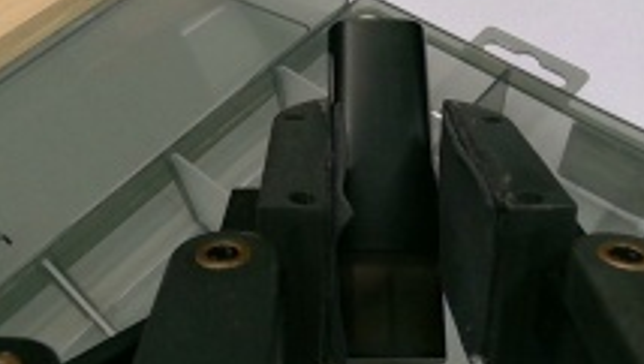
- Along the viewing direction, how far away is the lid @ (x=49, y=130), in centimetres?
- 26.8 centimetres
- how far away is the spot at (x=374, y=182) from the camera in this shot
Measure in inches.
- 3.8 inches
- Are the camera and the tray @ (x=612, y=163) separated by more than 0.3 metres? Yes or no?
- no
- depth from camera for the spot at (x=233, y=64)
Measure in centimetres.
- 27.2 centimetres
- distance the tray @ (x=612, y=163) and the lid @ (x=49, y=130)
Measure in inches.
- 8.4 inches
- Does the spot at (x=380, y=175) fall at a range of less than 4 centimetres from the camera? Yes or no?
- no
